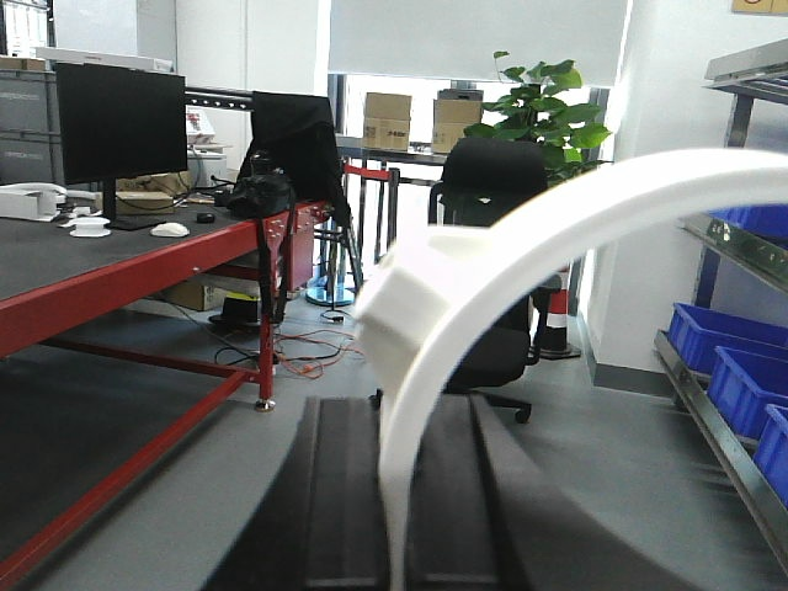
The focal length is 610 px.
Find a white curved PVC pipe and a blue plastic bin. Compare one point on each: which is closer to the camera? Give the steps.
White curved PVC pipe: at (436, 292), depth ≈ 8.3 cm
Blue plastic bin: at (770, 456), depth ≈ 150.6 cm
Comparison: 8.3 < 150.6
Answer: white curved PVC pipe
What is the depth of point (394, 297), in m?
0.083
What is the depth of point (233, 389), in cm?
231.3
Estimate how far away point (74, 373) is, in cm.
259.7
